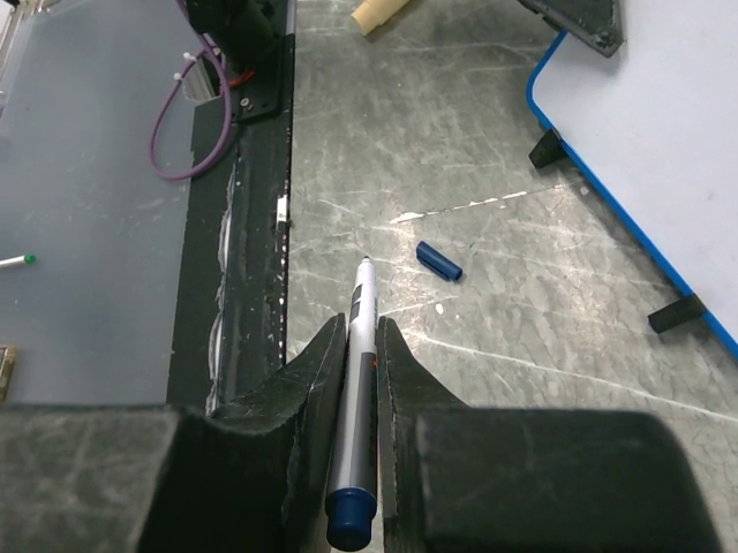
[request] Which object lies further away from the lens, point (x=388, y=217) or point (x=119, y=198)?
[reply] Point (x=119, y=198)
[request] Which object lies further away from the lens, point (x=142, y=240) or point (x=702, y=112)?
[reply] Point (x=142, y=240)
[request] Which object lies further away from the lens, point (x=557, y=492) or point (x=69, y=103)?
[reply] Point (x=69, y=103)
[request] Compute the depth of point (x=96, y=436) in camera coordinates.
[reply] Roughly 3.3 cm
